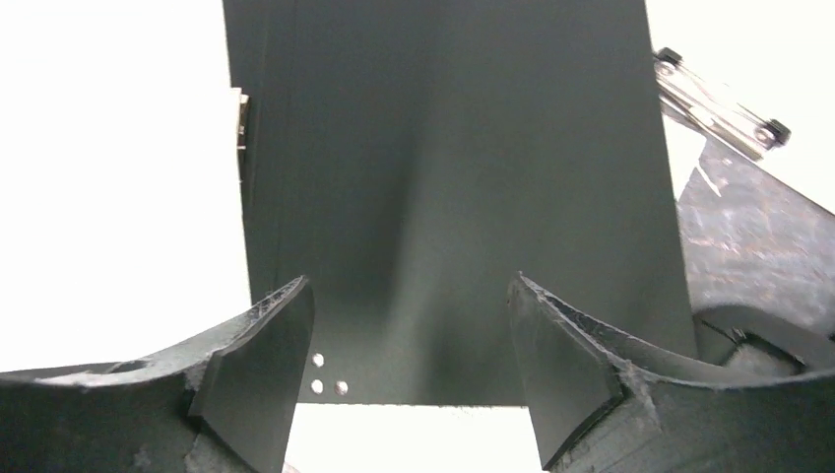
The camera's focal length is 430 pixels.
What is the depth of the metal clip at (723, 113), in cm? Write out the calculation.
Real size ≈ 8.8 cm
Opposite edges: (654, 67), (773, 147)
Apparent size = √((773 − 654)² + (147 − 67)²) = 143 px
Depth = focal length × real size ÷ apparent size = 430 × 8.8 ÷ 143 = 26.5 cm
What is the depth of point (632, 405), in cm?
6.6
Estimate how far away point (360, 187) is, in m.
0.28
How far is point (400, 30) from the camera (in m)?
0.30
